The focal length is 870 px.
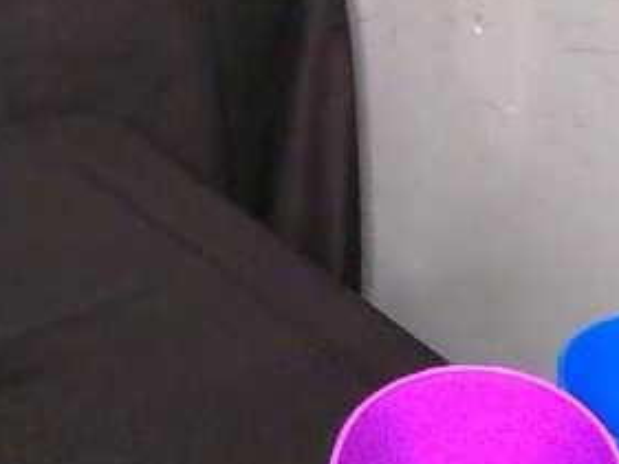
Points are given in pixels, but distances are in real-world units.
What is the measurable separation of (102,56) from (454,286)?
42.1cm

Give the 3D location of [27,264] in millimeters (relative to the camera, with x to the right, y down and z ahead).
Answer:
(-183, 22, 594)

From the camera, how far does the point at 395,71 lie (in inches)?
35.14

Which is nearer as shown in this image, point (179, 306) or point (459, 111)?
point (179, 306)

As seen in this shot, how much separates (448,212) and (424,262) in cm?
9.2

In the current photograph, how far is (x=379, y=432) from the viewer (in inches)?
6.42

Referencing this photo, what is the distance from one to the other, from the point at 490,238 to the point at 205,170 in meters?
0.295

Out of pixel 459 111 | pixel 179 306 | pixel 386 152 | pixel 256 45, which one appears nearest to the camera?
pixel 179 306

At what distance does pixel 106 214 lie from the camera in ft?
2.117

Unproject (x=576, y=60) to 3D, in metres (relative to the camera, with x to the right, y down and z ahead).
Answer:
(0.211, -0.136, 0.668)

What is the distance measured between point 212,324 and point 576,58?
35.9 centimetres

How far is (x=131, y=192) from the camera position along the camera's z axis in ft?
2.212

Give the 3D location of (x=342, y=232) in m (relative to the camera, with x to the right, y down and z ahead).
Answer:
(0.040, 0.000, 1.020)

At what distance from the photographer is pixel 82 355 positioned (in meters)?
0.505

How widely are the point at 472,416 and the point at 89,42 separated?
0.706 metres

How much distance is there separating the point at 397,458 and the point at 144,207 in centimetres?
50.7

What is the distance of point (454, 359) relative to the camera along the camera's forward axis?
0.972m

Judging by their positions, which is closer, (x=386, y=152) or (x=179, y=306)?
(x=179, y=306)

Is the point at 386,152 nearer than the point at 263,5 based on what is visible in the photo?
No

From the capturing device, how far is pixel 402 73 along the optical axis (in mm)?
881

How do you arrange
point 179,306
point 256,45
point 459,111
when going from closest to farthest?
point 179,306, point 459,111, point 256,45

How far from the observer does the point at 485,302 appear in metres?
0.883

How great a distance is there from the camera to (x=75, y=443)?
0.443 meters
